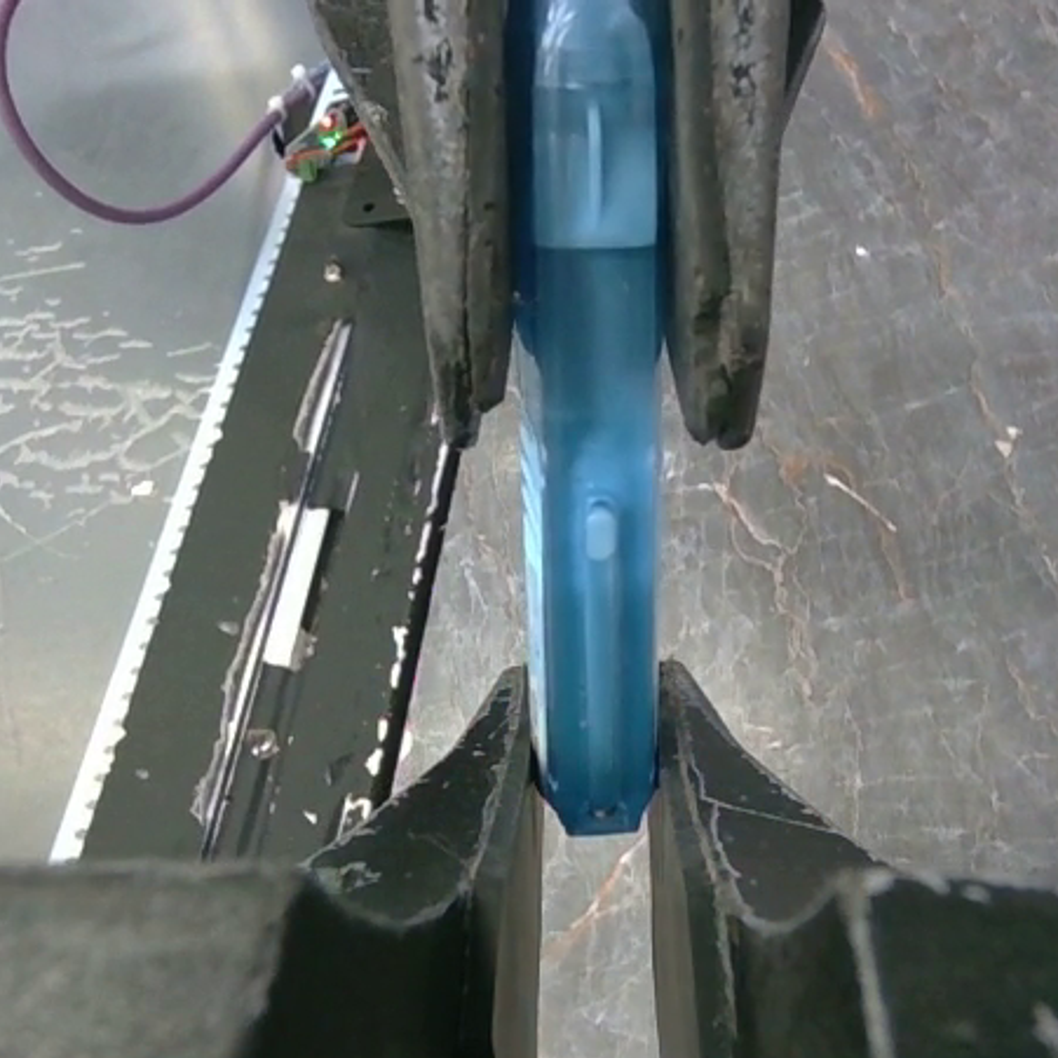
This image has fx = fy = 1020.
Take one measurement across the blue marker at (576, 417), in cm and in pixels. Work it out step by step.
Physical size ≈ 1.2 cm
Edge pixels: (524, 417), (658, 417)
Apparent size = 658 − 524 = 134 px
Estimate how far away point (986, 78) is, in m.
0.440
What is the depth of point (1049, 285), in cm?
38.1
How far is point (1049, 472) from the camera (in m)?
0.346
